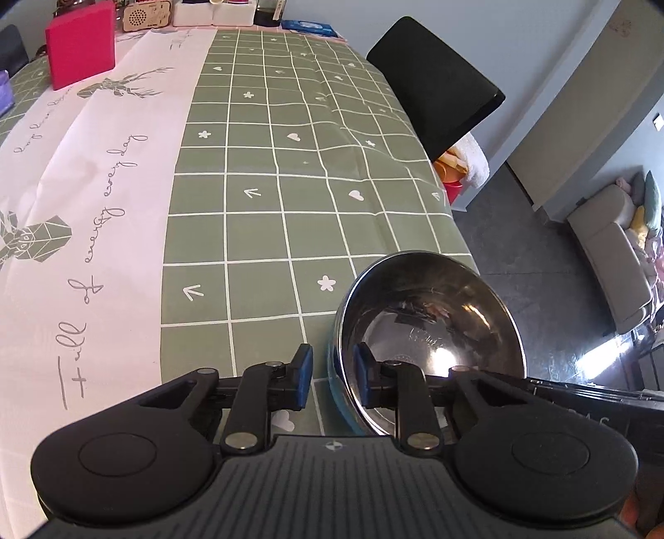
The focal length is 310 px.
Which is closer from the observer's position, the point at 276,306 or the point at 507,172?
the point at 276,306

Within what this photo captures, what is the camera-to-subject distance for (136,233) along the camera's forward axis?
0.693 ft

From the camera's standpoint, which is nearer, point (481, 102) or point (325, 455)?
point (325, 455)

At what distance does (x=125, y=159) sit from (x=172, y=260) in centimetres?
13.9

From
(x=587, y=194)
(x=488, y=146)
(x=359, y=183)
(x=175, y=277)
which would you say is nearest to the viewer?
(x=175, y=277)

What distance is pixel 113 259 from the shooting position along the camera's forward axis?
0.194 metres

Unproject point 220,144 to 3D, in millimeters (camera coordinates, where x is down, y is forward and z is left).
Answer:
(-138, 287, 117)

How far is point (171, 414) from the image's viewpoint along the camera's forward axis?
0.064 meters

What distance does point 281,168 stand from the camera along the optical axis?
0.957 feet

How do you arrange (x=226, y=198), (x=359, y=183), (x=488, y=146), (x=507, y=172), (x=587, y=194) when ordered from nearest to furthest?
1. (x=226, y=198)
2. (x=359, y=183)
3. (x=488, y=146)
4. (x=587, y=194)
5. (x=507, y=172)

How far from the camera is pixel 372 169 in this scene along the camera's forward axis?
32.8cm

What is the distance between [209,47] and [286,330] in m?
0.531

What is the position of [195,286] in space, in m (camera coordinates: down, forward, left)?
(0.007, 0.208, 0.099)

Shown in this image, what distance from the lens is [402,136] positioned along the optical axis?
386 mm

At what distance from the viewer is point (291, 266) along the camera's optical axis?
0.785 ft

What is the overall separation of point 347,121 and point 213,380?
374 mm

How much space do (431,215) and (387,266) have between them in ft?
0.522

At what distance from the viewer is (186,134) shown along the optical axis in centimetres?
28.3

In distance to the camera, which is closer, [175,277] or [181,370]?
[181,370]

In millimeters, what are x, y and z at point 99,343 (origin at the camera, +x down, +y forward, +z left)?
(45, 163, 159)

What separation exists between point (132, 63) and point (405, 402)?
58.7cm

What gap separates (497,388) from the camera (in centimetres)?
7.9

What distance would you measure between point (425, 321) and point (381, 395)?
11.7 cm
